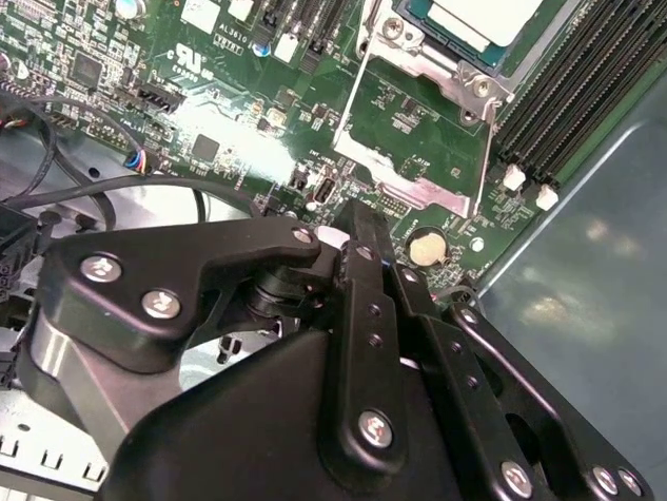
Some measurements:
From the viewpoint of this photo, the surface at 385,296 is 10 centimetres away.
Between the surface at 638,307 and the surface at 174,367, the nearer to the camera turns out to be the surface at 174,367.
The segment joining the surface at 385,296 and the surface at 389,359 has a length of 2 centimetres.
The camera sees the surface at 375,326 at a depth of 9 centimetres.
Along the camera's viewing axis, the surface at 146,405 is 6 centimetres out.
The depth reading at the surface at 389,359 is 8 centimetres.
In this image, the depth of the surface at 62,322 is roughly 7 centimetres.
